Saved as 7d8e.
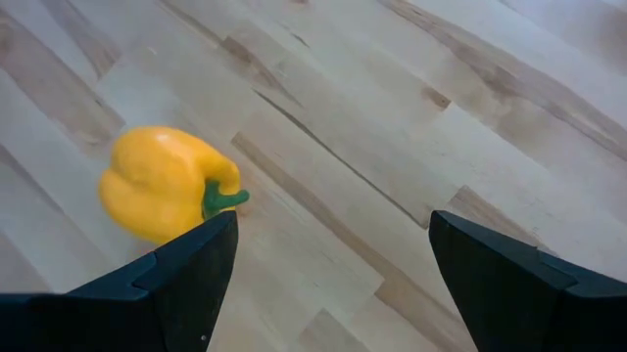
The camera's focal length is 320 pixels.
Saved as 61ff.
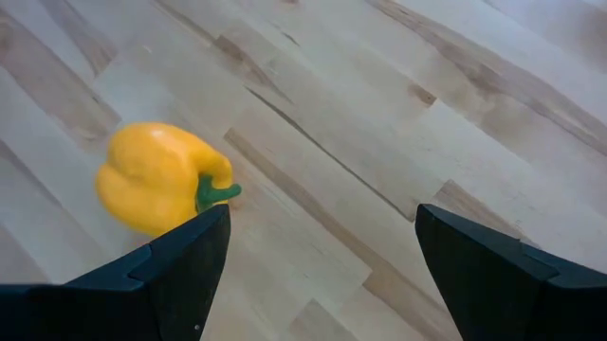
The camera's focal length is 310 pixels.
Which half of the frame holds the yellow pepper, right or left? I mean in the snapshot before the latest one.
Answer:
left
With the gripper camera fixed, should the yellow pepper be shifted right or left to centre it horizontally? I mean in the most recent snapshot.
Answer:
right
